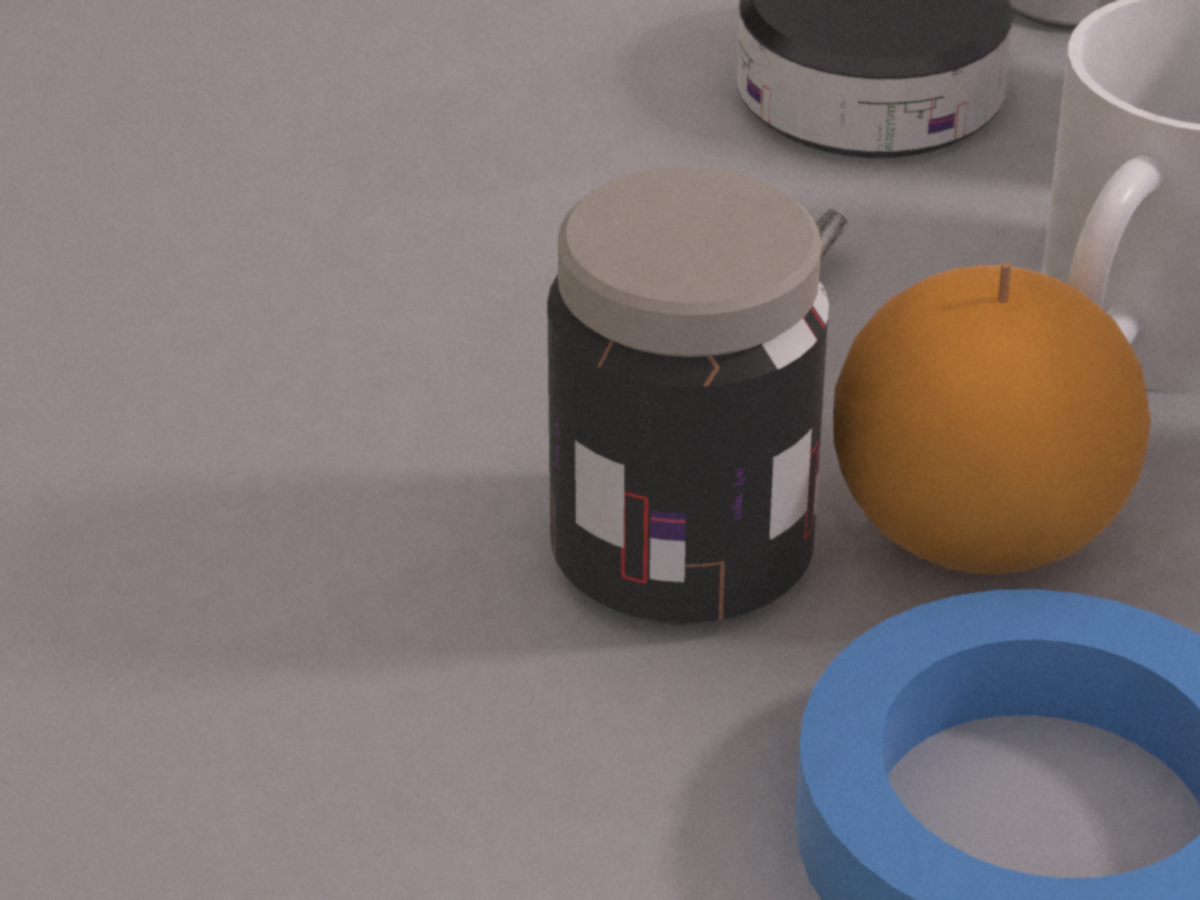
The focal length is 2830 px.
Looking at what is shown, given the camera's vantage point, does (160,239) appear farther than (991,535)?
Yes

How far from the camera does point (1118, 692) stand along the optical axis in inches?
25.99

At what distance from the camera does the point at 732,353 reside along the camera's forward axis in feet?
2.127

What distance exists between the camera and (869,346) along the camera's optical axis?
691 mm

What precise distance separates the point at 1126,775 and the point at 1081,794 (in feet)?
0.042

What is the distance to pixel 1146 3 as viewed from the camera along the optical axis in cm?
78.0

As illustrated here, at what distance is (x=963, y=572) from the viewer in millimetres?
715

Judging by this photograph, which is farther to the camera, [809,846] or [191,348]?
[191,348]

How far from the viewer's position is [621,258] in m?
0.652

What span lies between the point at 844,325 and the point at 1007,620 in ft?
0.519

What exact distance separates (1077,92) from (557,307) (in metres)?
0.170

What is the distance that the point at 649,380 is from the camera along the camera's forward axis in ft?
2.124

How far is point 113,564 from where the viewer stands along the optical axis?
2.352 feet

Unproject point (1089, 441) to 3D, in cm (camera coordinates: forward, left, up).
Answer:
(67.2, -11.6, 0.2)

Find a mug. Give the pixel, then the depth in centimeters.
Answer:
(1134, 181), 72.4 centimeters

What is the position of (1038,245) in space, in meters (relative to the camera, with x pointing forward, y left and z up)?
(0.832, -0.129, 0.060)

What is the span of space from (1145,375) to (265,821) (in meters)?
0.280

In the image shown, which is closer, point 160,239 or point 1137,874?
point 1137,874
